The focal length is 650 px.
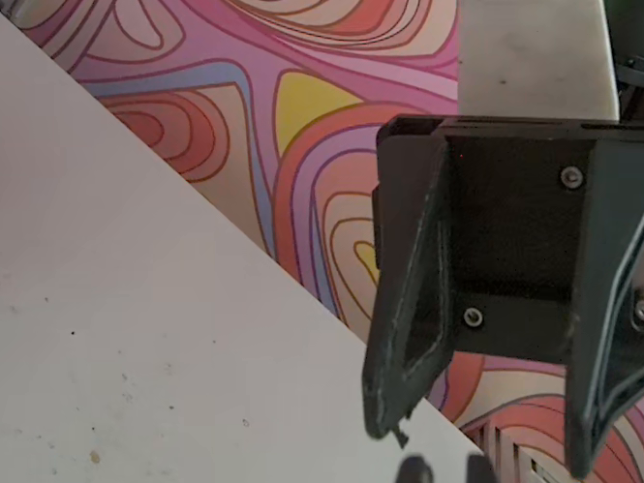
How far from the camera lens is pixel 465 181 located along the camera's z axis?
0.627ft

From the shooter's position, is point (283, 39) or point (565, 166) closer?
point (565, 166)

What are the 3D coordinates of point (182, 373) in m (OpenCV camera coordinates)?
(-0.100, 0.089, 0.548)

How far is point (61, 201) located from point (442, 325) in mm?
470

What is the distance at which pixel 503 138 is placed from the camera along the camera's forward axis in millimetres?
180

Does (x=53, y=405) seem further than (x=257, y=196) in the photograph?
No

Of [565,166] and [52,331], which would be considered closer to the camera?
[565,166]

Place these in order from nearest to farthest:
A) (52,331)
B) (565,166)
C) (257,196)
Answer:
(565,166), (52,331), (257,196)

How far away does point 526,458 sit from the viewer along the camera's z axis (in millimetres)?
804

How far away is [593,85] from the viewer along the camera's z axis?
180 millimetres

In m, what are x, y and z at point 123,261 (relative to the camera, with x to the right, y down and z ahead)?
(-0.158, 0.010, 0.589)

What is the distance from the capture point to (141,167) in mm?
696

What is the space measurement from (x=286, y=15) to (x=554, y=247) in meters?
0.584

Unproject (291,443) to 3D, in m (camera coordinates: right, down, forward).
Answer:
(-0.017, 0.148, 0.573)

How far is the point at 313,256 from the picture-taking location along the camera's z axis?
2.624ft

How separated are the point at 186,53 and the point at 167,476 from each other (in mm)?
446

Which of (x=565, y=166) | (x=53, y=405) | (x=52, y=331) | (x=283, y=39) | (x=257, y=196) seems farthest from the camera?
(x=257, y=196)

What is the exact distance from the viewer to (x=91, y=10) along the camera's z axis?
77.1cm

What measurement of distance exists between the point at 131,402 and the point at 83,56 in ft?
1.463

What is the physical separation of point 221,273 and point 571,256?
50.5 centimetres

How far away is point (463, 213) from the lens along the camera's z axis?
196mm

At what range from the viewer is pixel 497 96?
0.636ft

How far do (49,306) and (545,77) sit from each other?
422 millimetres
